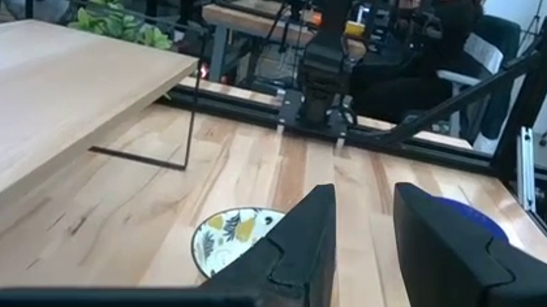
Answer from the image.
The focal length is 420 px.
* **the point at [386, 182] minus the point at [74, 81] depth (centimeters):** 29.1
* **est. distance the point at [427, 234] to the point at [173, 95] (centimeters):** 75.0
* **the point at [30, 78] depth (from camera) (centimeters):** 35.6
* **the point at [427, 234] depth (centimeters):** 7.7
